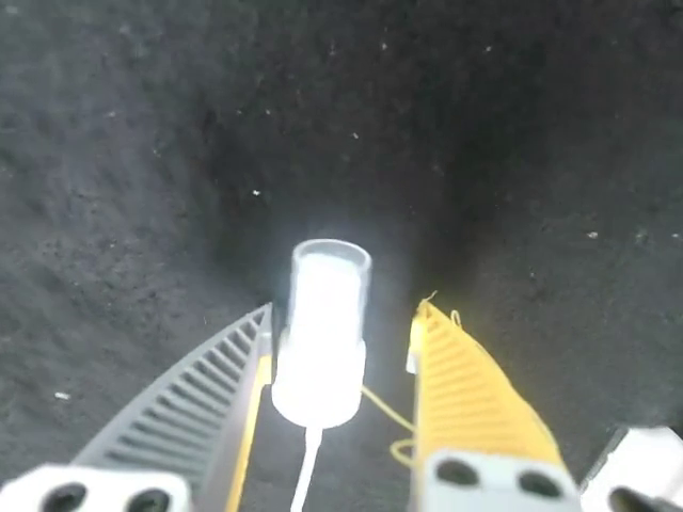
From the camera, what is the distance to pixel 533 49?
0.109 meters

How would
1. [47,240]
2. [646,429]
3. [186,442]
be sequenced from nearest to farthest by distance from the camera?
[186,442], [47,240], [646,429]

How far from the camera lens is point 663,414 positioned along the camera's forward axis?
174 mm

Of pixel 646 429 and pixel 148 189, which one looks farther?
pixel 646 429

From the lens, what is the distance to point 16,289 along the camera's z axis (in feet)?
0.395

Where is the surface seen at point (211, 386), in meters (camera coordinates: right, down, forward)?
(-0.024, 0.028, 0.098)

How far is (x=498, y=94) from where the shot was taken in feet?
0.370

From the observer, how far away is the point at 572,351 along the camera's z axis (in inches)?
6.07

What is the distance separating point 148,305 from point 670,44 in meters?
0.142

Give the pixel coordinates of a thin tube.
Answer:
(311,469)

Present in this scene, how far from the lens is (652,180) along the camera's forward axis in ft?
0.424

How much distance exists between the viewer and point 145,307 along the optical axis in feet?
0.416

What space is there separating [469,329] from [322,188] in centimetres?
6.4

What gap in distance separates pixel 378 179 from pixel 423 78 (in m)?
0.025

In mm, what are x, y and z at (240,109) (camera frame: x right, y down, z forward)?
(-20, -31, 108)

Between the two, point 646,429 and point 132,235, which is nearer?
point 132,235

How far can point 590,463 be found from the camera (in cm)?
18.3

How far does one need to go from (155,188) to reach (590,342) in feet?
0.447
